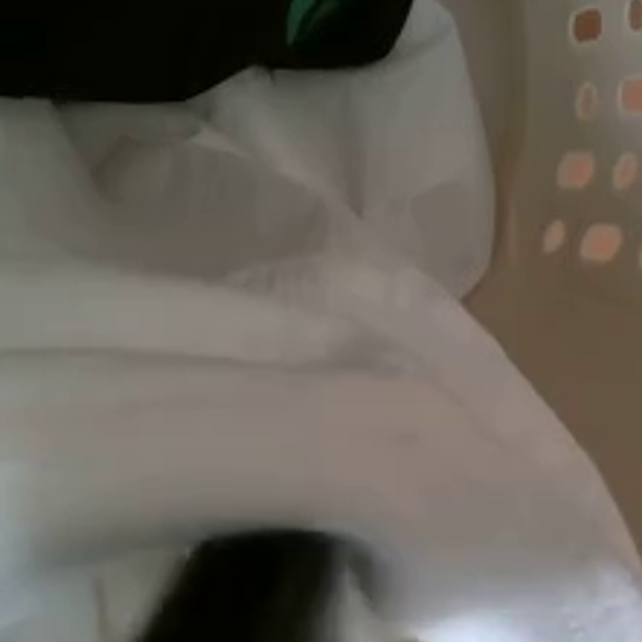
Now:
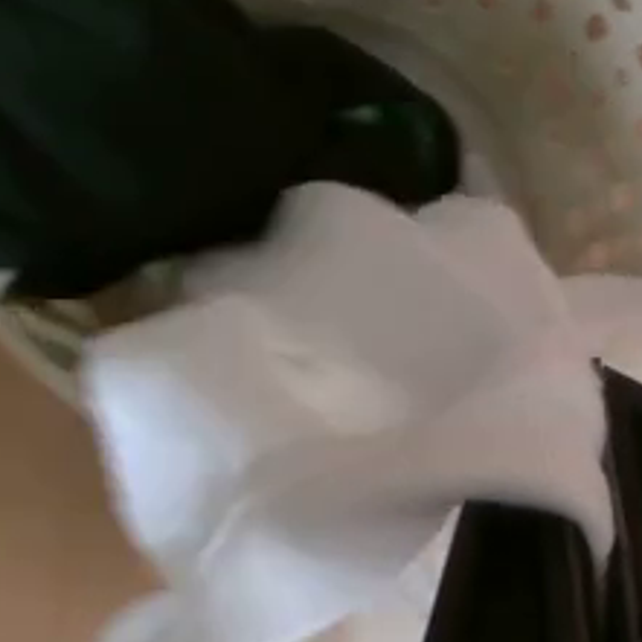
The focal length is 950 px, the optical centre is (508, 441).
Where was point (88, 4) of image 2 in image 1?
out of view
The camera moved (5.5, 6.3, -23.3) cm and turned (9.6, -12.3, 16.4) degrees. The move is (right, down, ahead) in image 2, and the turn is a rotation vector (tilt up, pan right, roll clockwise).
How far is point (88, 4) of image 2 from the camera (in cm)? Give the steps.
Match in image 1: out of view, so can't triangulate
Depth ≈ 31.5 cm
